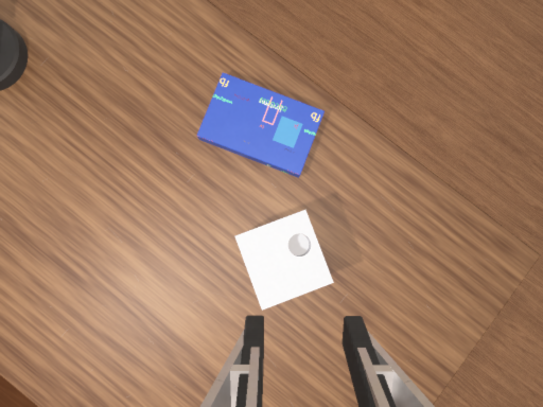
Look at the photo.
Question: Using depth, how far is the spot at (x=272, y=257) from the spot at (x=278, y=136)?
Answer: 14.9 centimeters

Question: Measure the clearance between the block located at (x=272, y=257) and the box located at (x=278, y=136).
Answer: 4.4 centimeters

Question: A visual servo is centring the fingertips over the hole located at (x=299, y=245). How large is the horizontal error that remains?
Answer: 2.9 centimeters

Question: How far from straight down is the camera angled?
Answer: 5°

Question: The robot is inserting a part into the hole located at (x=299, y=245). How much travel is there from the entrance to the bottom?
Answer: 2.1 centimeters

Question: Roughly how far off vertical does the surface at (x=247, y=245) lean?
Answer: 90°

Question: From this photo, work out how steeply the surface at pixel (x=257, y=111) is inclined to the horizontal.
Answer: 0°

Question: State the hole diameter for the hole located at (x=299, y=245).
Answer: 2.4 centimeters

